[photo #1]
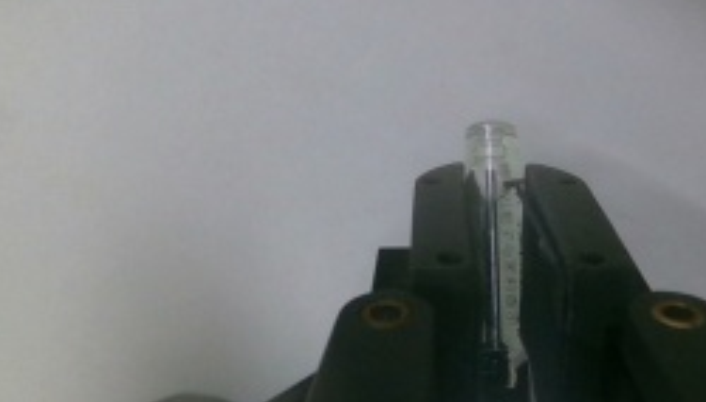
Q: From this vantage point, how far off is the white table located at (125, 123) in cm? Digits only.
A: 17.7
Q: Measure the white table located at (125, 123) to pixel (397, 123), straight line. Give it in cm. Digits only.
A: 7.8
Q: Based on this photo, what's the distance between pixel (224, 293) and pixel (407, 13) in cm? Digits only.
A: 8.4
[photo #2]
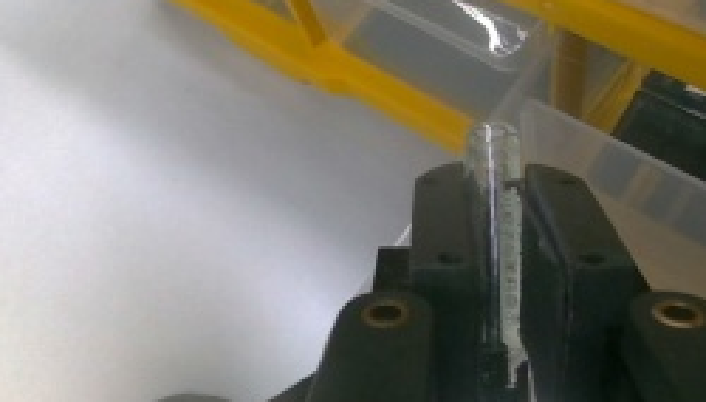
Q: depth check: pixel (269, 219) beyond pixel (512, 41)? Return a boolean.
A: True
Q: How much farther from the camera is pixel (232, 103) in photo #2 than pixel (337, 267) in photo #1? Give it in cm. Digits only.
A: 16.5
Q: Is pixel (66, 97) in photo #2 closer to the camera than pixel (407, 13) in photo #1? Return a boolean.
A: False
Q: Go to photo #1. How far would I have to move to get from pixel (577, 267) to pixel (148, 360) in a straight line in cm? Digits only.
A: 10.7
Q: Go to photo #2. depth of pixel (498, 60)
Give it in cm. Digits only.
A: 15.8
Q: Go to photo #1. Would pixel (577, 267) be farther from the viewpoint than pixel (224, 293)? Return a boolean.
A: False
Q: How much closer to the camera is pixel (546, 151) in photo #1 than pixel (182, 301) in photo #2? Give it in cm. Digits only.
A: 13.1
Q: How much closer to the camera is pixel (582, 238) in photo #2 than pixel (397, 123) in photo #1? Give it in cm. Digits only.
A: 7.3
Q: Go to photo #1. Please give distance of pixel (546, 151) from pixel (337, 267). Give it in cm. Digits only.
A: 5.3
